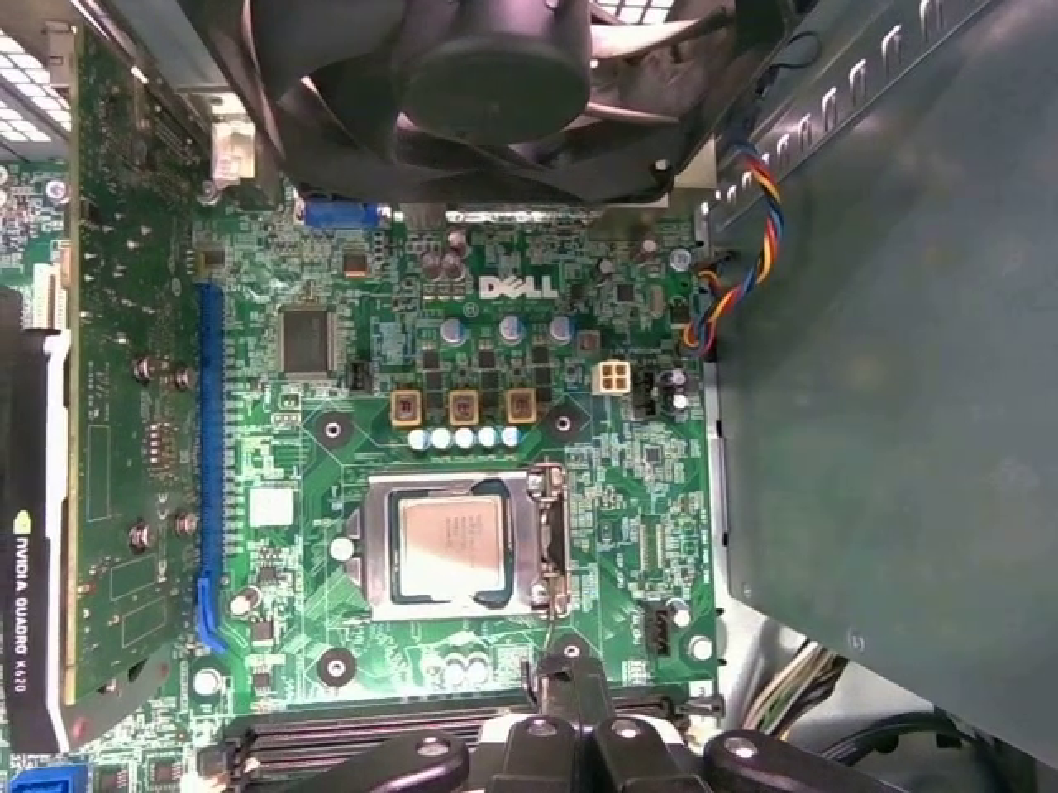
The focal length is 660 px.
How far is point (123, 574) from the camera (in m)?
0.15
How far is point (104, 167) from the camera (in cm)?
14.8
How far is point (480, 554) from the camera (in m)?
0.21
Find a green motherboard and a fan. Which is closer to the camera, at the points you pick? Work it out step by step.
Green motherboard: pixel (457, 455), depth ≈ 21.4 cm
Fan: pixel (435, 83), depth ≈ 11.5 cm
Depths: 11.5 < 21.4
Closer: fan
